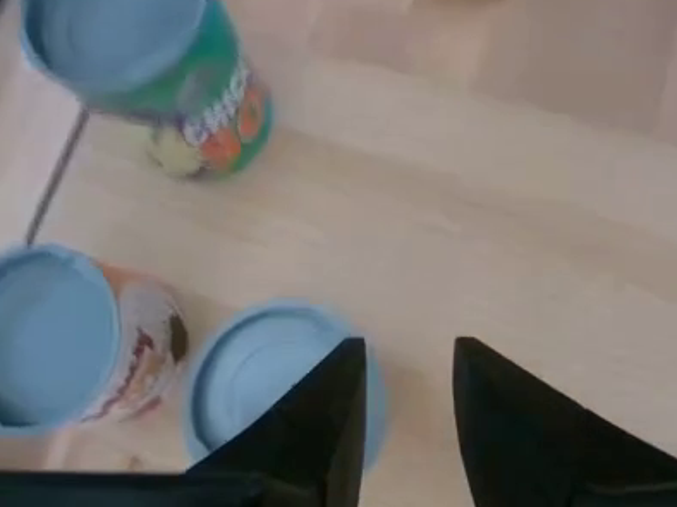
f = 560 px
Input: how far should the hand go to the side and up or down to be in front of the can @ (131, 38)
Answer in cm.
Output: 8.3 cm left, 6.2 cm up.
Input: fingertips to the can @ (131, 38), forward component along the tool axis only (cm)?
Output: Around 9.6 cm.
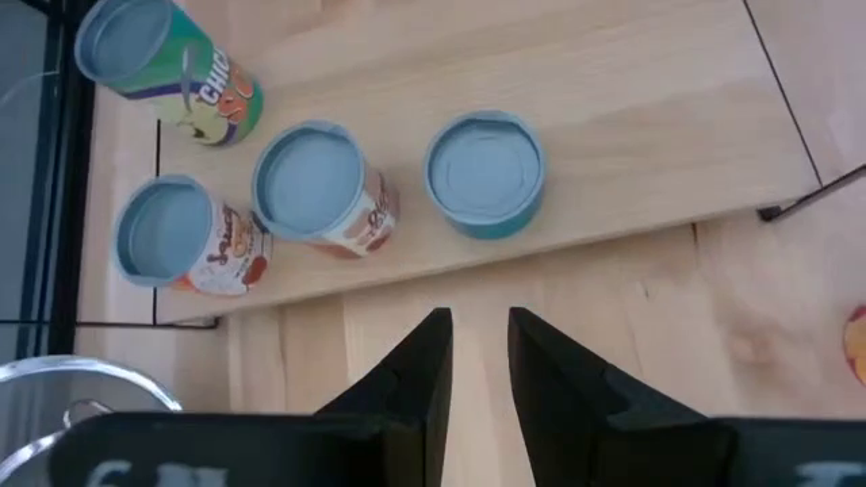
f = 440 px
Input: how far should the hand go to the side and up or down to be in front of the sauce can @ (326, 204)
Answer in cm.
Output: 6.7 cm left, 0.0 cm up.
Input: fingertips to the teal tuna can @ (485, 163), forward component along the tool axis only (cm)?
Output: Around 14.2 cm.
